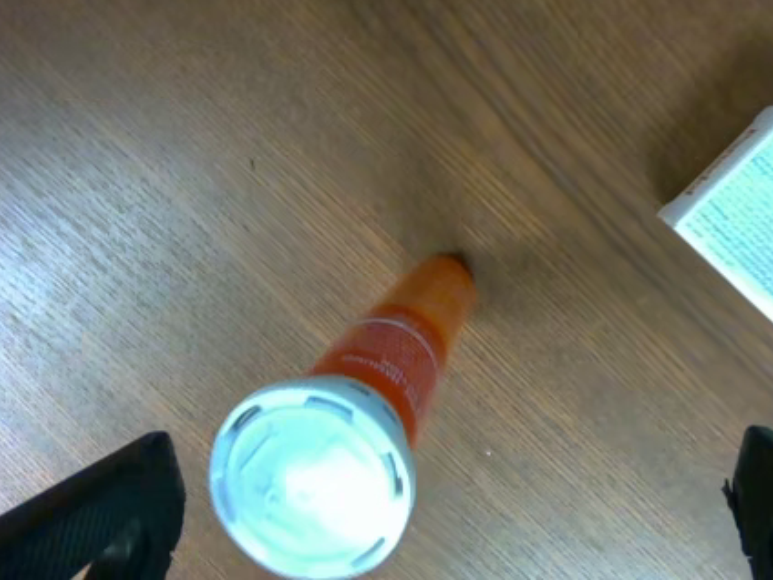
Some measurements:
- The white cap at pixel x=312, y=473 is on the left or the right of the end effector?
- Going by the photo, left.
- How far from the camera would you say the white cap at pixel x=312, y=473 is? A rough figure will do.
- 9 cm or so.
